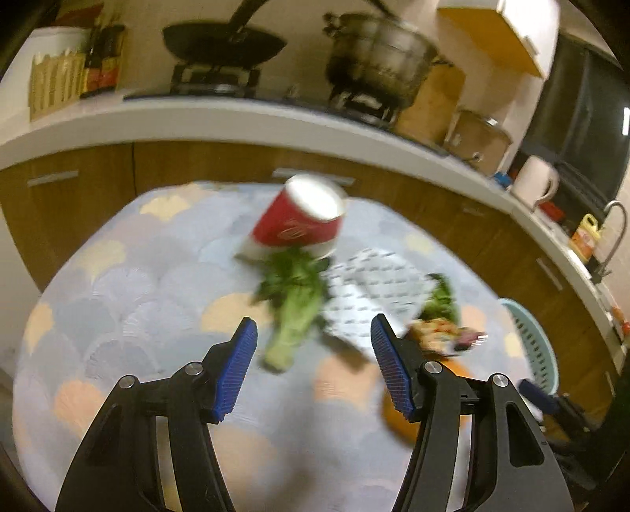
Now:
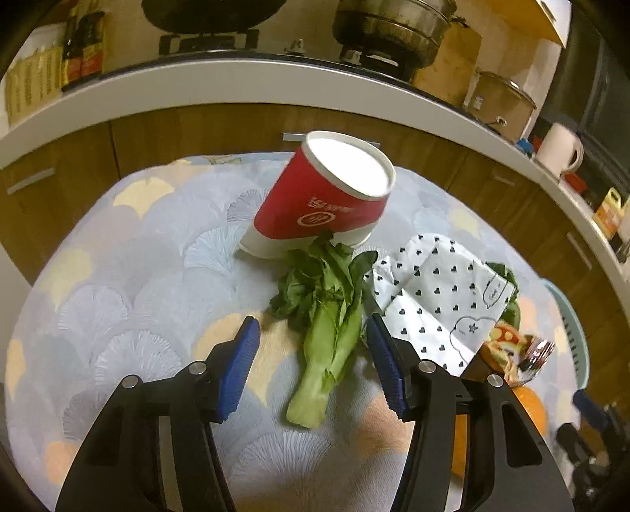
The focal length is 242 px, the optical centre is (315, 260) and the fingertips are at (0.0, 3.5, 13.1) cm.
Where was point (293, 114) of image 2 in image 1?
[283, 154]
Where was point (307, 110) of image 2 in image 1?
[294, 152]
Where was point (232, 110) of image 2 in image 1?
[233, 147]
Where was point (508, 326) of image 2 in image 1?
[446, 322]
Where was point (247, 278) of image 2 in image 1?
[243, 272]
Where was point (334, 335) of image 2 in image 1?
[298, 307]
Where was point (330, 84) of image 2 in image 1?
[314, 131]
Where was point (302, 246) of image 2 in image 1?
[282, 252]
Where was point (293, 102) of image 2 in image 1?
[283, 146]
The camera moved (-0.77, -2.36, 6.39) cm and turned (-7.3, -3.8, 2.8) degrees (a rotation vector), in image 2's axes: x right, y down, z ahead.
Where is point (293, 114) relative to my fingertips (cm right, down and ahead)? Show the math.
In image 1: (283, 154)
Lens distortion: too large to triangulate
Depth by eye ≈ 25.5 cm
Right of the camera ≈ -2.6 cm
Down from the camera ≈ -17.8 cm
From the fingertips = (right, down, depth) − fingertips = (-2.6, -17.8, 25.5) − (0.0, 3.5, 13.1) = (-2.6, -21.3, 12.4) cm
Between the fingers? no
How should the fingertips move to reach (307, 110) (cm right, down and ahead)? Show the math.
In image 1: (294, 152)
Lens distortion: too large to triangulate
Depth by eye ≈ 25.6 cm
Right of the camera ≈ -1.0 cm
Down from the camera ≈ -18.5 cm
From the fingertips = (right, down, depth) − fingertips = (-1.0, -18.5, 25.6) − (0.0, 3.5, 13.1) = (-1.0, -22.0, 12.5) cm
Between the fingers? no
